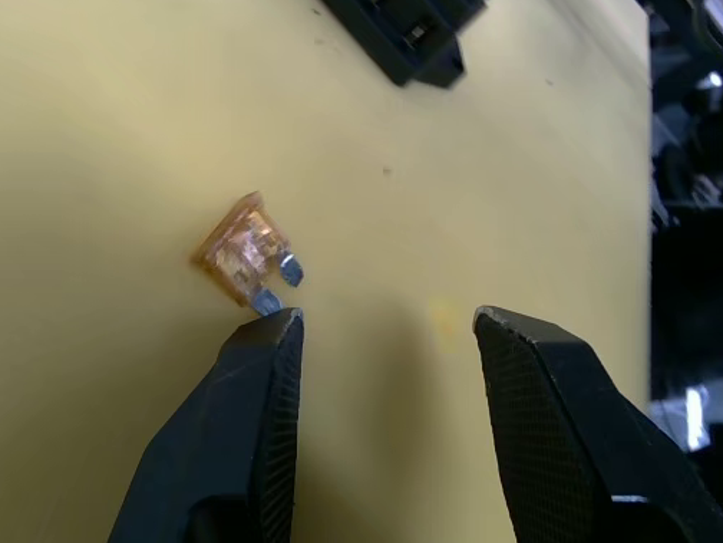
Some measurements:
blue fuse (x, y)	not visible
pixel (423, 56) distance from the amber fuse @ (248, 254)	103 millimetres
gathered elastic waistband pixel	gathered elastic waistband not found
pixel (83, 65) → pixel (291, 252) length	53 millimetres
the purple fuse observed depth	not in the image
